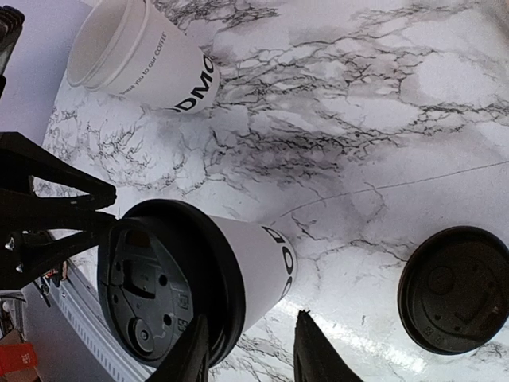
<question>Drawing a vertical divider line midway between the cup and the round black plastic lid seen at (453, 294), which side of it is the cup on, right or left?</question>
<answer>left</answer>
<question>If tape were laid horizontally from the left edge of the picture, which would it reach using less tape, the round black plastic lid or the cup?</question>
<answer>the cup</answer>
